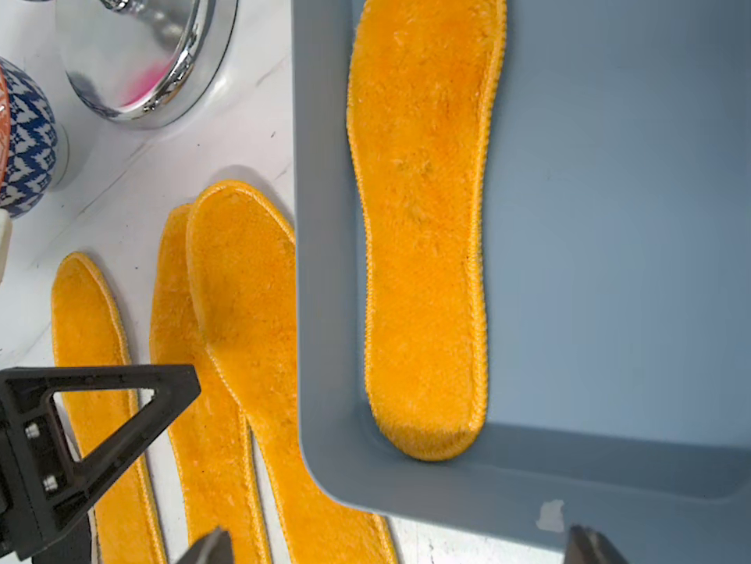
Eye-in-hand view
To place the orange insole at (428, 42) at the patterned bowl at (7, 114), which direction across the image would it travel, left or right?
Left

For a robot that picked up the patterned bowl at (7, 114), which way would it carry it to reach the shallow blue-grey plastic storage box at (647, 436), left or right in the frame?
Right

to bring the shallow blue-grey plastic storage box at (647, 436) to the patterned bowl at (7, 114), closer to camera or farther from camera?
Farther

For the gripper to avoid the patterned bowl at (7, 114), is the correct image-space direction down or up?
Down

